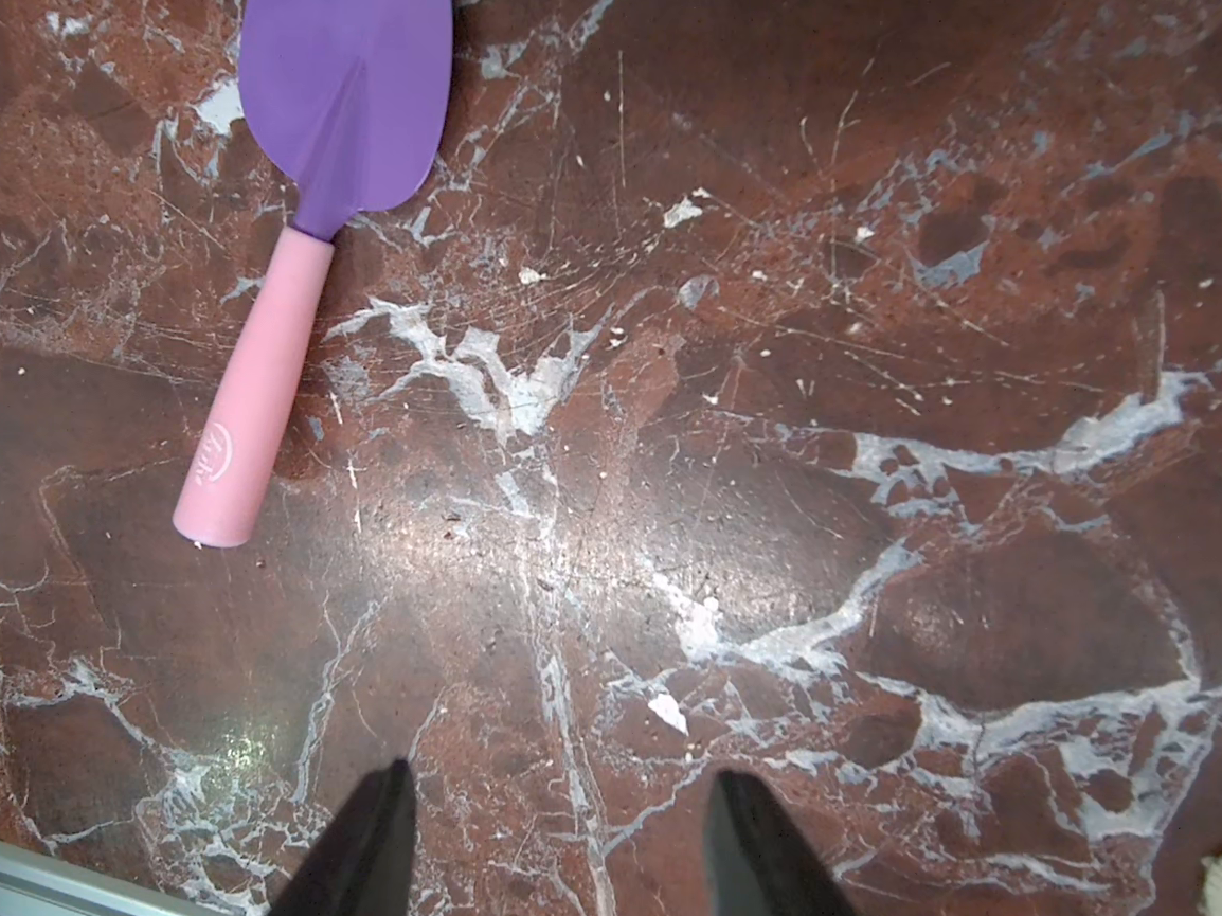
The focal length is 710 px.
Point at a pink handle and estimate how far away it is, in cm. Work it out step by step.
Position in the image: (257, 387)
Edge pixels: (205, 545), (313, 237)
Apparent span = √((313 - 205)² + (545 - 237)²) = 326 px
True span ≈ 10.1 cm
Distance from the camera = focal length × true span / apparent span = 710 × 10.1 / 326 = 22.0 cm
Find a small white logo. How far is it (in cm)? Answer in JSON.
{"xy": [215, 449], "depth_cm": 23.2}
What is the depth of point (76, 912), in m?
0.366
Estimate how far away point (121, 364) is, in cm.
27.8
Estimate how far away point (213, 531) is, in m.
0.236
